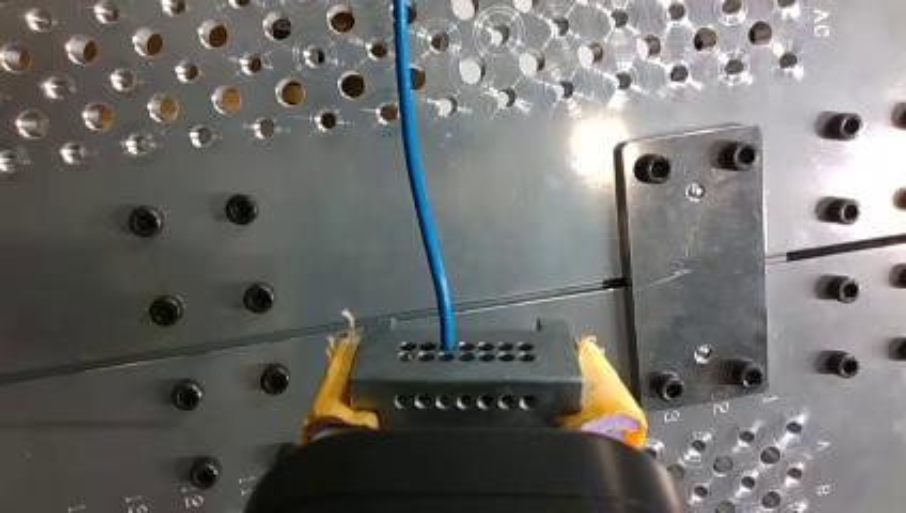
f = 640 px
[request] What's your best estimate of how long the small bolted plate at (691, 216) is?
[reply] Around 100 mm, longest side.
[request] how wide would u say the small bolted plate at (691, 216) is
[reply] About 50 mm across.
[request] Let me know the depth of the small bolted plate at (691, 216).
[reply] Estimated at 228 mm.
